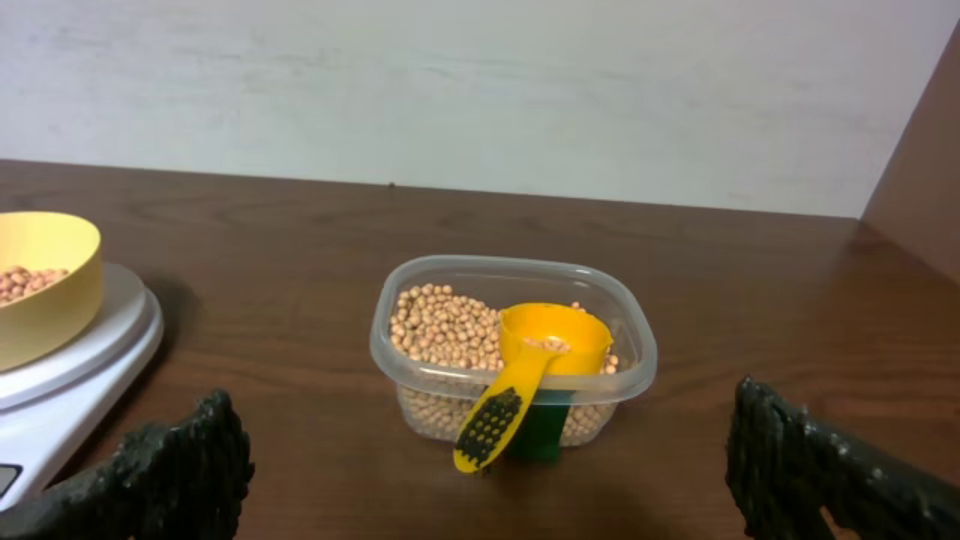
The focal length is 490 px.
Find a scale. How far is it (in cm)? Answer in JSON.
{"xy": [62, 390], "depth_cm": 26.6}
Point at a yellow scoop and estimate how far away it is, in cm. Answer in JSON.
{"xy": [542, 327], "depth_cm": 31.1}
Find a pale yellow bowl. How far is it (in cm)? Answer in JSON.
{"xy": [48, 240], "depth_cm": 30.8}
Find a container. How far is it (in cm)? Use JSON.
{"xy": [507, 282], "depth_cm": 33.0}
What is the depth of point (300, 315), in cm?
37.8
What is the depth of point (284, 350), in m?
0.34
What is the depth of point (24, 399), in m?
0.25
